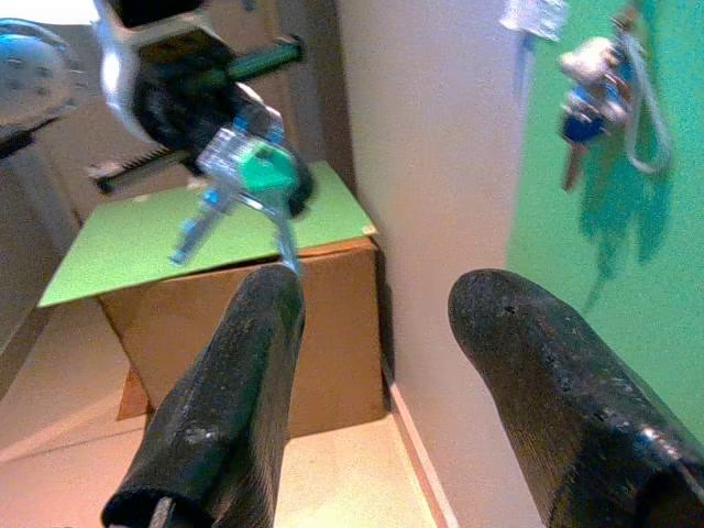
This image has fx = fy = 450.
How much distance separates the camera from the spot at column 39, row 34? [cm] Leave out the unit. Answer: 22.9
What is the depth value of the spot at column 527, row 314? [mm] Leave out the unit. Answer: 76
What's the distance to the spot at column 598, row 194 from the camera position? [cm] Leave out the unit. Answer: 25.5
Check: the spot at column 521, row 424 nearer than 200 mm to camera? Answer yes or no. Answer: yes
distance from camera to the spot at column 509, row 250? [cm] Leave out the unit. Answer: 36.8
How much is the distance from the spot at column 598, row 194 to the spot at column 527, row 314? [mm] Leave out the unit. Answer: 218
